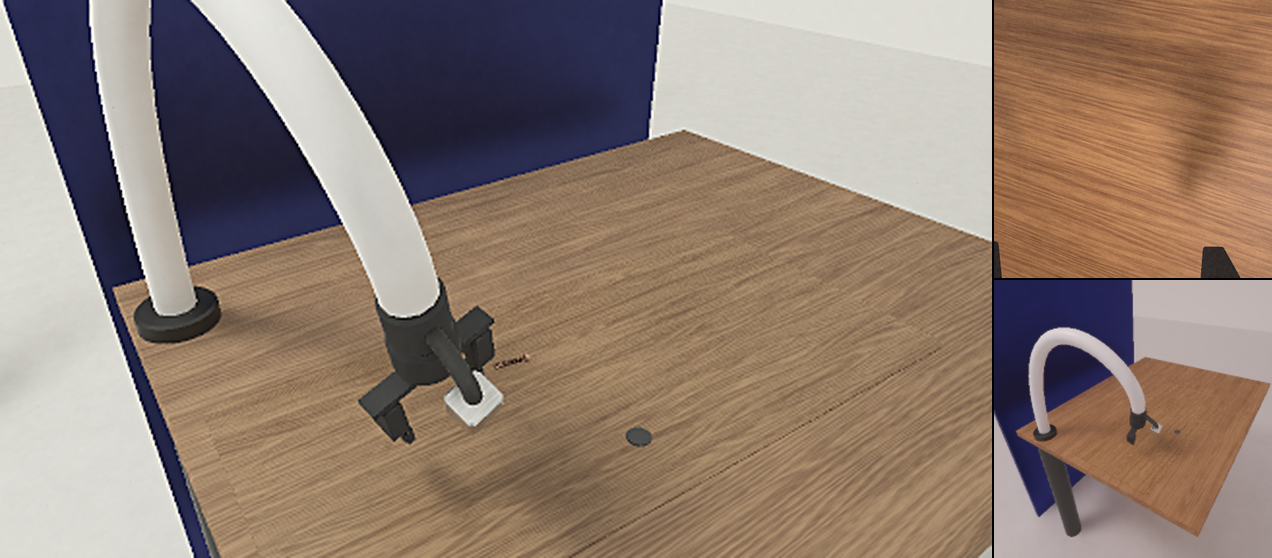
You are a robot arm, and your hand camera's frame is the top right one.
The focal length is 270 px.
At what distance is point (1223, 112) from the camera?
4.26 inches

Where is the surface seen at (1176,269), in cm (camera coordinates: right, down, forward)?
(2.4, 7.0, 14.7)

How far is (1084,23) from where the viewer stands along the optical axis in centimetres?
11.0

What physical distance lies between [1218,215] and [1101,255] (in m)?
0.074

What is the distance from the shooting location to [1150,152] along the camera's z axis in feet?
0.406

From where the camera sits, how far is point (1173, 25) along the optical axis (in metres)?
0.101

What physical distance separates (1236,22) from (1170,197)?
7.9cm

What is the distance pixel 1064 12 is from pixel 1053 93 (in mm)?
36

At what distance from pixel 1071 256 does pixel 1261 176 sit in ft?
0.396

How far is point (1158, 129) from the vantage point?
11.8 cm

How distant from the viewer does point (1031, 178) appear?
151 millimetres

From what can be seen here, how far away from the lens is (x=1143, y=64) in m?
0.109

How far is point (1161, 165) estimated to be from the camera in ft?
0.409

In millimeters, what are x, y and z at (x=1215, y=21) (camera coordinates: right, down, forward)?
(29, -42, 97)

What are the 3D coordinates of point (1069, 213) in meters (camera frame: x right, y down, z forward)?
(-0.036, 0.043, 0.153)

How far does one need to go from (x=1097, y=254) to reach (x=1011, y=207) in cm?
6.1

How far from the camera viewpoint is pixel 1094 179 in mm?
139
